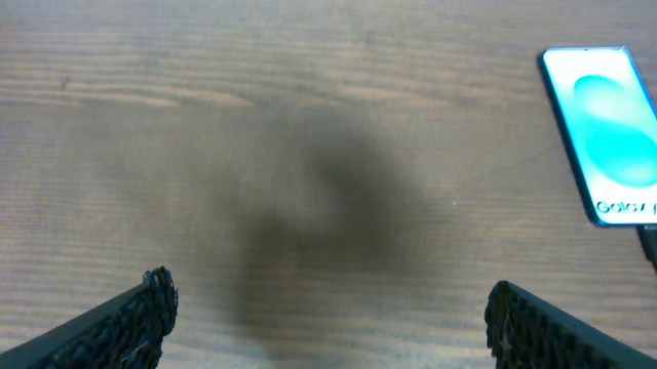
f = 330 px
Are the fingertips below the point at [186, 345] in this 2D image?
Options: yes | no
no
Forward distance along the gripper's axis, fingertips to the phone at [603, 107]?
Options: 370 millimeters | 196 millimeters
196 millimeters
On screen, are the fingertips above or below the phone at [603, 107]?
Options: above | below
below
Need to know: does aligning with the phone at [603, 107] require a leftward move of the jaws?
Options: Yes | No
No
